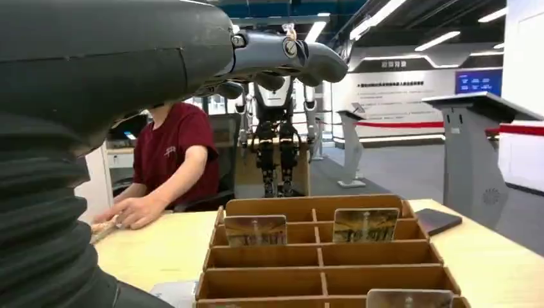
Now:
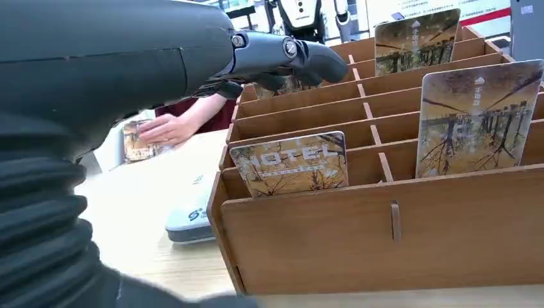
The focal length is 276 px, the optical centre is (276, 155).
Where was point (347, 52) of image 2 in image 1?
[310, 206]
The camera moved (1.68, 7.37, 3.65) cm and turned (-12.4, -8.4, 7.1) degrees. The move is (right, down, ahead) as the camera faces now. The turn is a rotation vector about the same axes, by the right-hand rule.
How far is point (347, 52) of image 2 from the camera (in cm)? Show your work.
Same point in image 1: (310, 206)
Lens distortion: small
Without the rotation = (310, 206) rotated by (12.4, 8.4, -7.1) degrees = (354, 139)
Disparity in y = 139 - 52 = 87 px
Pixels from centre = 139 - 155 = -16 px
Depth = (focal length * move down - pixels from centre * move ahead) / disparity = (276 * 7.37 - (-16) * 3.65) / 87 = (2034.12 - (-58.4)) / 87 = 2092.52 / 87 = 24.1 cm
